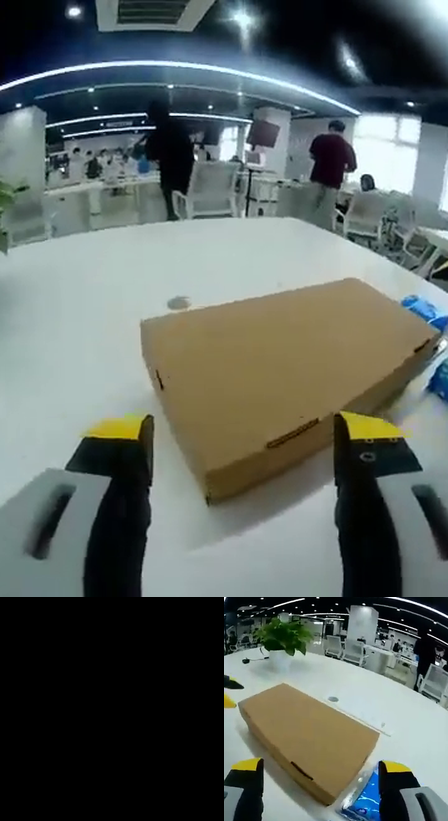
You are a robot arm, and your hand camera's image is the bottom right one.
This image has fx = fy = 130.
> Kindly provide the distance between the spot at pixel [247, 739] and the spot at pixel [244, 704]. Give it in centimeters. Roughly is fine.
They're about 10 centimeters apart.
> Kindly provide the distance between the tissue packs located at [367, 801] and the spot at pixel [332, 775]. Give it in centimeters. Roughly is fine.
They're about 8 centimeters apart.
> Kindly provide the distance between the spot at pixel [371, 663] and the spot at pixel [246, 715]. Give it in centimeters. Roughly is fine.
They're about 313 centimeters apart.
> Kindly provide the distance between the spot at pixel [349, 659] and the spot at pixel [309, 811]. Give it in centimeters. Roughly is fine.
They're about 293 centimeters apart.
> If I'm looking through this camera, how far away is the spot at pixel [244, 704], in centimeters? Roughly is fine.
That's 23 centimeters.
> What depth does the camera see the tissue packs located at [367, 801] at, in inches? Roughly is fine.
The camera is 6 inches from the tissue packs located at [367, 801].
